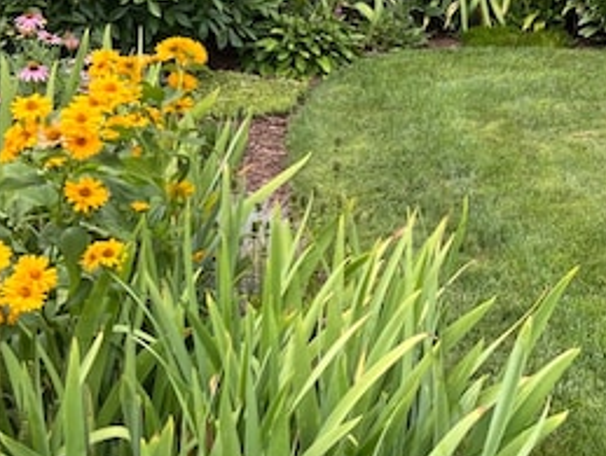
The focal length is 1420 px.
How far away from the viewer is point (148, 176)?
2984mm

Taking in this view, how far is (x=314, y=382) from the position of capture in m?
2.45

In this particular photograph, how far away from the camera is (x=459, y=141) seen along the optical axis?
558 centimetres

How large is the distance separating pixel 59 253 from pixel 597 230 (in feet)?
7.69

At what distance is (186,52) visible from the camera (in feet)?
11.3

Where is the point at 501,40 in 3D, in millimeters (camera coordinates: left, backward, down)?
(-1016, -7207, -958)

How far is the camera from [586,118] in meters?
5.90

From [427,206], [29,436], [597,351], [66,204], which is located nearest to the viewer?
[29,436]

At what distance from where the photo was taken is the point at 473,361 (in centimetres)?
276

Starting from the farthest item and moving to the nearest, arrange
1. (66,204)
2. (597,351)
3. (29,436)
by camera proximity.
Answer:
1. (597,351)
2. (66,204)
3. (29,436)

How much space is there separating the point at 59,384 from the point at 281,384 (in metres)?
0.39

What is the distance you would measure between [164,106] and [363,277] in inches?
25.8

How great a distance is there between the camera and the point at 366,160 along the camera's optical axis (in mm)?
5387

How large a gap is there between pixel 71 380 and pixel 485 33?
5386 mm

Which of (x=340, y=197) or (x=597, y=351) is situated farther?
(x=340, y=197)

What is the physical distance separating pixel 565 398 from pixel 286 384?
1381mm

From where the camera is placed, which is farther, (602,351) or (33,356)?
(602,351)

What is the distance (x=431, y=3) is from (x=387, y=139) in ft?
6.59

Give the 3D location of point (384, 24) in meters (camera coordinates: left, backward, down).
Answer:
(-0.41, -7.14, -1.03)

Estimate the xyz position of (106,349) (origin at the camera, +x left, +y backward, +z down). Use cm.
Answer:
(37, -274, 23)

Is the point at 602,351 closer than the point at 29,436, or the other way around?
the point at 29,436

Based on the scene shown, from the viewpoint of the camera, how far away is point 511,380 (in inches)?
101

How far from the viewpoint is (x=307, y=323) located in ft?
8.42
